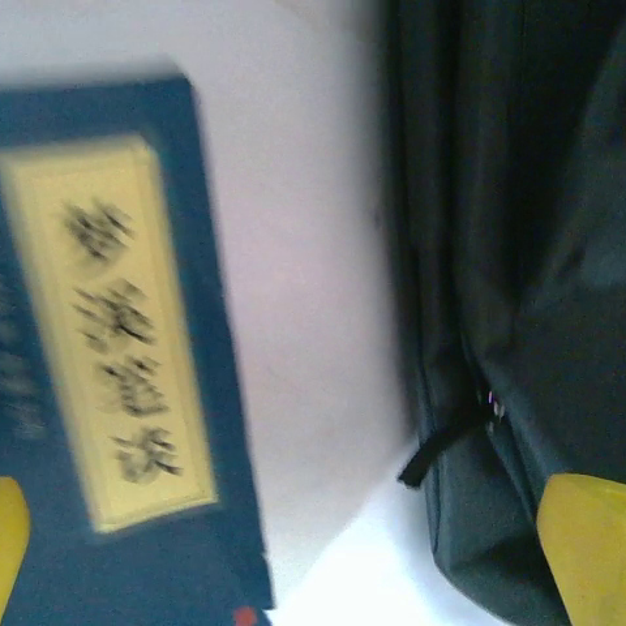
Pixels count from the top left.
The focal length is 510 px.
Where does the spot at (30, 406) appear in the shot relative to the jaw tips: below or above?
above
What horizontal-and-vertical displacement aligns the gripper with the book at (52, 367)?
left: 0.052 metres, then up: 0.010 metres
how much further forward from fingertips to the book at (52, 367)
0.031 metres
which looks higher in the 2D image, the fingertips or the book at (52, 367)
the book at (52, 367)
